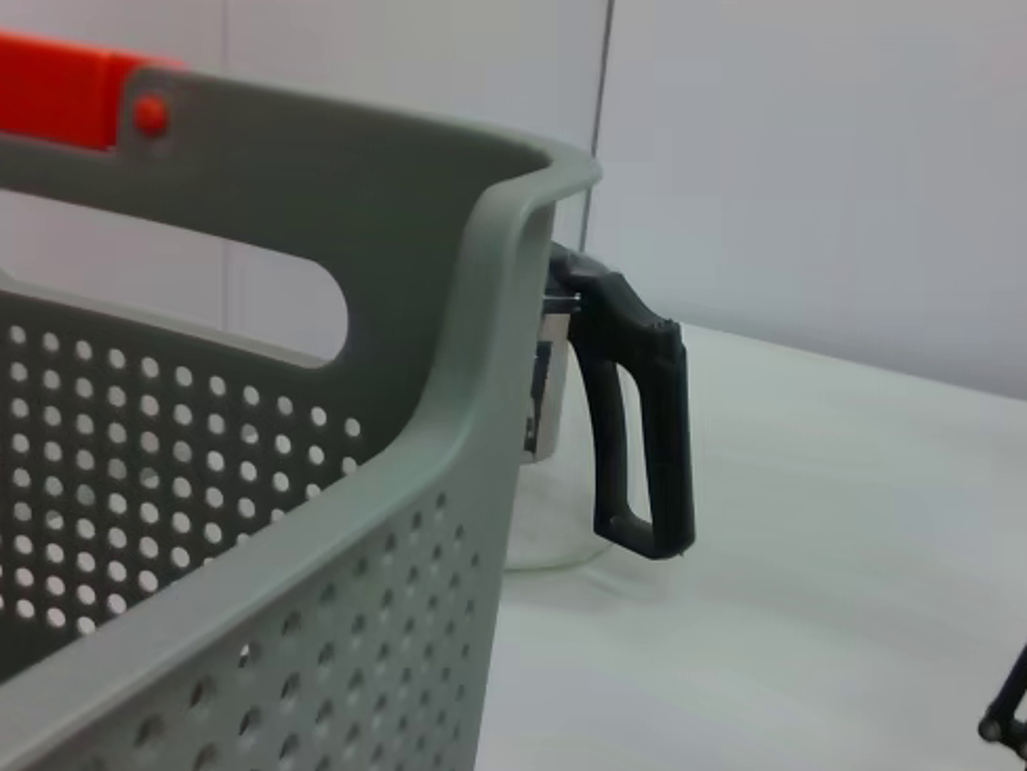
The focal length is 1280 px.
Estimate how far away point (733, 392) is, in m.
0.747
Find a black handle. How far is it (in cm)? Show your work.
Pixel: (613, 329)
Edges: (612, 272), (659, 559)
Size in the image = sqrt((659 - 612)^2 + (559 - 272)^2) = 291 px
Real size ≈ 10.9 cm
Depth = focal length * real size / size in the image = 1280 * 10.9 / 291 = 47.9 cm
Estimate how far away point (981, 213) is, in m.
0.802
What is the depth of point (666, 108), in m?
0.840
